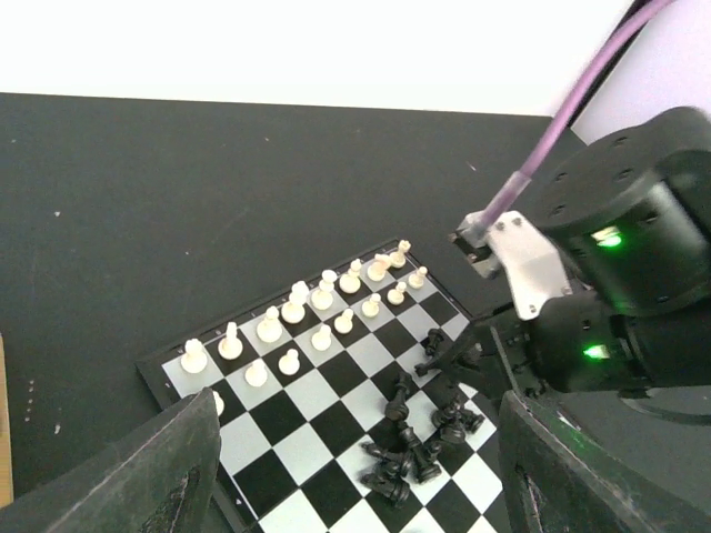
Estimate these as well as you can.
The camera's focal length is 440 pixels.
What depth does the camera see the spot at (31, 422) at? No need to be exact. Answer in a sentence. Looking through the camera, the spot at (31, 422) is about 11 inches away.
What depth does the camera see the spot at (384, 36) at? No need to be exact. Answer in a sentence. Looking through the camera, the spot at (384, 36) is about 24 inches away.
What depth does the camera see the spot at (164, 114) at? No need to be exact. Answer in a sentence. Looking through the camera, the spot at (164, 114) is about 21 inches away.
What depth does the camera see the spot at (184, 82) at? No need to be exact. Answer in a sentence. Looking through the camera, the spot at (184, 82) is about 22 inches away.
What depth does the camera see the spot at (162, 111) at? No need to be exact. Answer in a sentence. Looking through the camera, the spot at (162, 111) is about 21 inches away.
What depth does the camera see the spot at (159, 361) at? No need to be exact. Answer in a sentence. Looking through the camera, the spot at (159, 361) is about 13 inches away.
